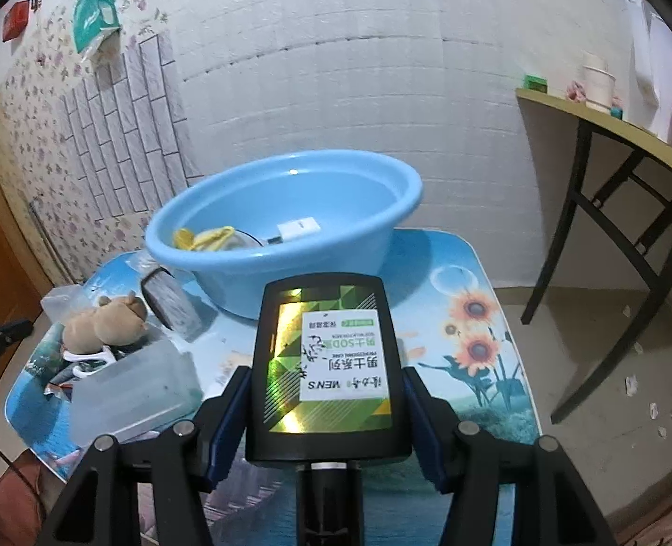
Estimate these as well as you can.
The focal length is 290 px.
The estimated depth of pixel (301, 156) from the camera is 35.2 cm.
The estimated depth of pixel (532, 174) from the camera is 65.4 cm.
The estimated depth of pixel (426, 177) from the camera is 72.9 cm.
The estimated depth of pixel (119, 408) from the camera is 14.5 cm.
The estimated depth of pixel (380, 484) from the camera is 13.0 cm.
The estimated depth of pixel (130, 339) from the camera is 20.8 cm.
